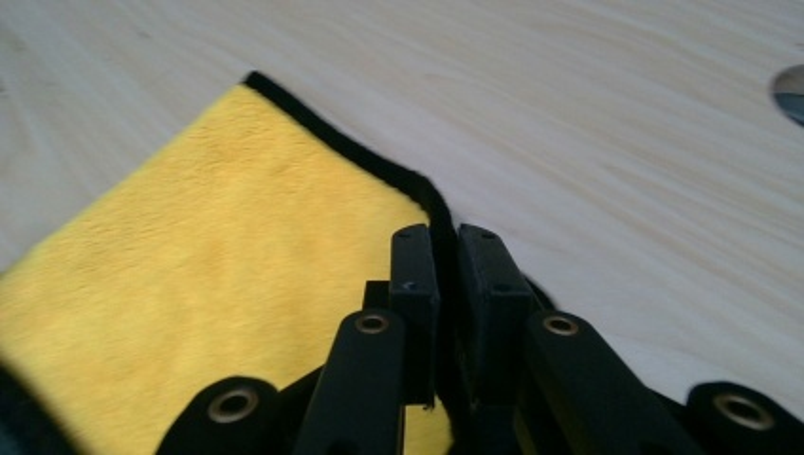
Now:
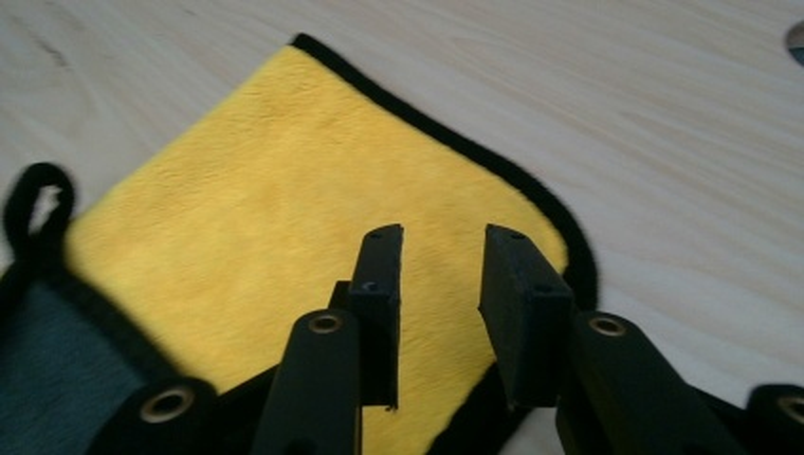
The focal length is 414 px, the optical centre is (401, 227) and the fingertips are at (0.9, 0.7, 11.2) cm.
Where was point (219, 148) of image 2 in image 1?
[159, 199]
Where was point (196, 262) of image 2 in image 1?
[129, 336]
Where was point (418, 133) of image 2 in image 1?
[376, 182]
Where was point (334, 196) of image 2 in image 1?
[285, 257]
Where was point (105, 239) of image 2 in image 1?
[21, 308]
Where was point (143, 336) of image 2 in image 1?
[59, 431]
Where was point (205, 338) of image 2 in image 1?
[133, 432]
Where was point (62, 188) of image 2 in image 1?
out of view
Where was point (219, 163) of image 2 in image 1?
[158, 216]
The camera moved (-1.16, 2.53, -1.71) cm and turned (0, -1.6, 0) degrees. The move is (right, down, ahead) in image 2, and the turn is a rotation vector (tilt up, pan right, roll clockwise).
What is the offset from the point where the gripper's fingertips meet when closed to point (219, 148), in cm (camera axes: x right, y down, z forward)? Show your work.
Same point in image 1: (159, 199)
Lens distortion: small
Without the rotation = (159, 199) rotated by (0, 1.6, 0) degrees = (174, 199)
Disparity in y = 199 - 148 = 51 px
Pixels from centre = 199 - 227 = -28 px
Depth = (focal length * move down - pixels from centre * move ahead) / disparity = (414 * 2.53 - (-28) * (-1.71)) / 51 = (1047.42 - 47.88) / 51 = 999.54 / 51 = 19.6 cm
Right of the camera = (x - centre x) * depth / focal length = (219 - 401) * 19.6 / 414 = -8.6 cm
Down from the camera = (y - centre y) * depth / focal length = (148 - 227) * 19.6 / 414 = -3.7 cm
From the fingertips = (right, down, depth) - fingertips = (-8.6, -3.7, 19.6) - (0.9, 0.7, 11.2) = (-9.5, -4.4, 8.4) cm
Between the fingers? no
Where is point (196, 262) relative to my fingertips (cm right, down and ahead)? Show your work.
Same point in image 1: (129, 336)
Lens distortion: small
Without the rotation = (129, 336) rotated by (0, 1.6, 0) degrees = (145, 334)
Disparity in y = 334 - 262 = 72 px
Pixels from centre = 334 - 227 = 107 px
Depth = (focal length * move down - pixels from centre * move ahead) / disparity = (414 * 2.53 - 107 * (-1.71)) / 72 = (1047.42 - (-182.97)) / 72 = 1230.39 / 72 = 17.1 cm
Right of the camera = (x - centre x) * depth / focal length = (196 - 401) * 17.1 / 414 = -8.5 cm
Down from the camera = (y - centre y) * depth / focal length = (262 - 227) * 17.1 / 414 = 1.4 cm
From the fingertips = (right, down, depth) - fingertips = (-8.5, 1.4, 17.1) - (0.9, 0.7, 11.2) = (-9.4, 0.7, 5.9) cm
Between the fingers? no
